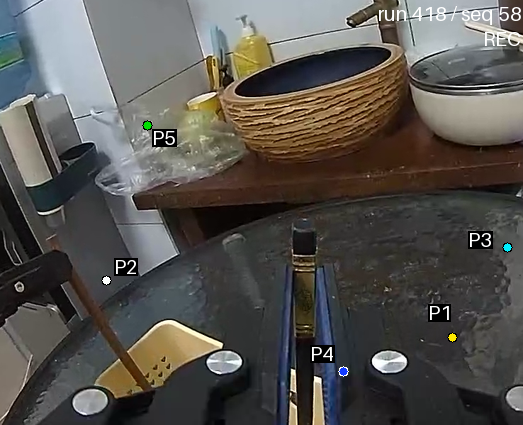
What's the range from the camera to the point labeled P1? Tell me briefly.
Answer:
It's roughly 380 mm from the lens.
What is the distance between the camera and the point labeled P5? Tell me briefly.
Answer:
921 mm.
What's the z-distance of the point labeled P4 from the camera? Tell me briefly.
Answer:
Depth: 81 mm.
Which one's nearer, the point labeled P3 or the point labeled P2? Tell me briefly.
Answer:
The point labeled P3 is closest.
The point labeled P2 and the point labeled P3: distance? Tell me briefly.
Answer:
Best guess: 942 mm.
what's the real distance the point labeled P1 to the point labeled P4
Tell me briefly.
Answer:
Roughly 353 mm in a straight line.
